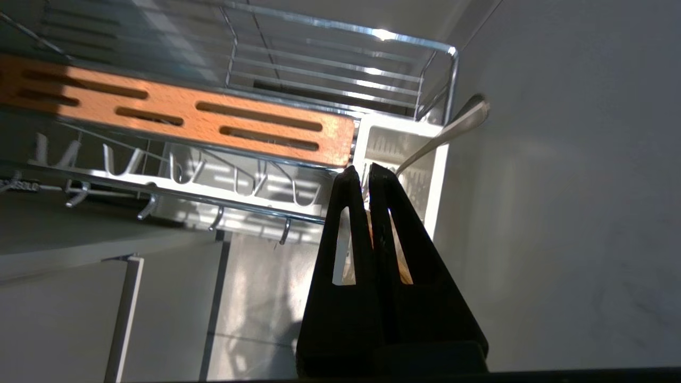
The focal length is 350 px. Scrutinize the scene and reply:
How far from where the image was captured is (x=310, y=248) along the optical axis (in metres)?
0.892

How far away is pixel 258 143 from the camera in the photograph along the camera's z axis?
28.3cm

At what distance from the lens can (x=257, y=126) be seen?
0.286 meters

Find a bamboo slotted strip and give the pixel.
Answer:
(175, 111)

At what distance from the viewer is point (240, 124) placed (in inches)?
11.31

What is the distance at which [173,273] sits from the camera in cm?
58.6

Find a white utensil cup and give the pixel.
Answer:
[399,159]

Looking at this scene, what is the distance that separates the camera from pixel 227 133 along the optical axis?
29.3 cm

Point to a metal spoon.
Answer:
[451, 130]
